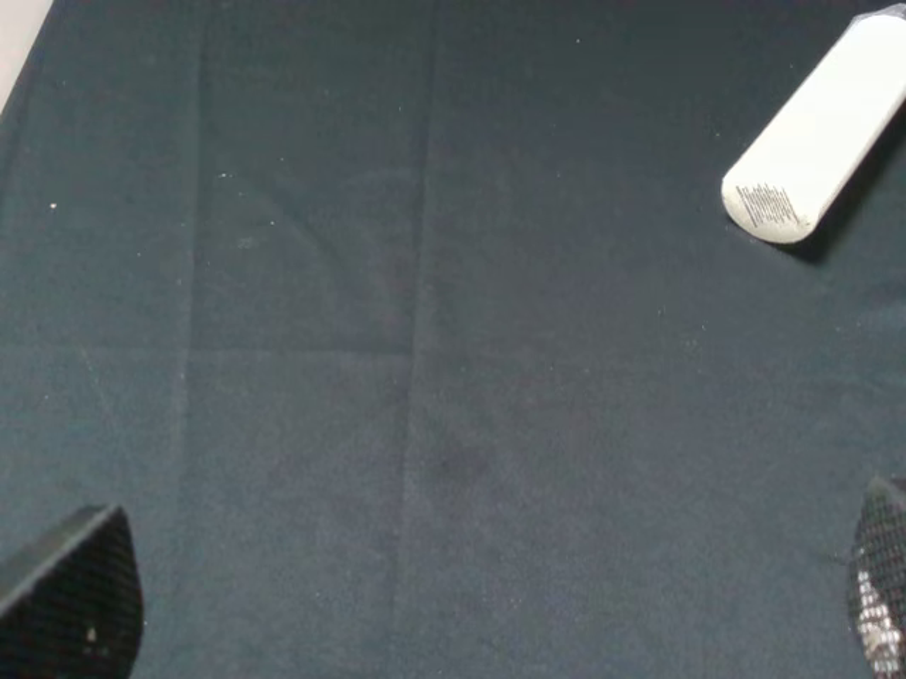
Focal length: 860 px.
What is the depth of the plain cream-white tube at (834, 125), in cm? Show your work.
True size ≈ 4.8 cm
Edges: (794, 92), (866, 151)
Size in the image = sqrt((866 - 794)^2 + (151 - 92)^2) = 93 px
Distance from the camera = focal length * true size / size in the image = 860 * 4.8 / 93 = 44.4 cm
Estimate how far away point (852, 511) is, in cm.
37.3
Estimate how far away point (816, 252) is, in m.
0.447
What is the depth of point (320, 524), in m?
0.359
